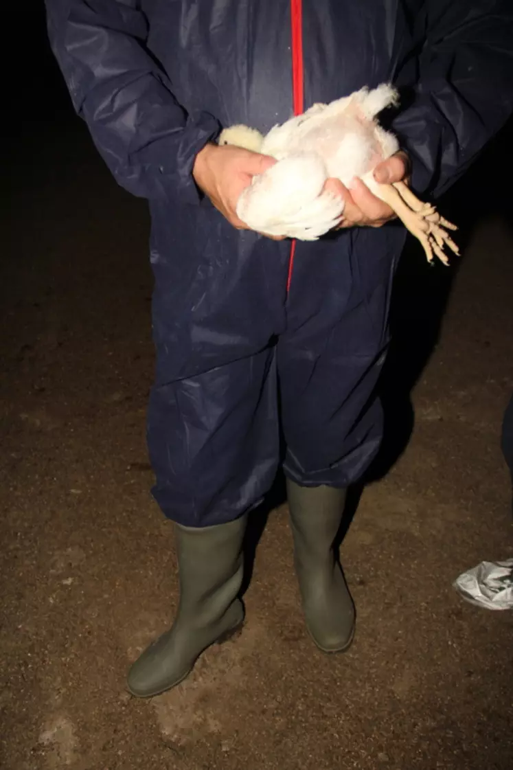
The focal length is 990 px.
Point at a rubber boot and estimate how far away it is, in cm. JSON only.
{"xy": [196, 606], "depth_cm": 165.8}
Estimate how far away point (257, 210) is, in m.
1.140
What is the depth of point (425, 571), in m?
1.912
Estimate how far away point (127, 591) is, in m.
1.870
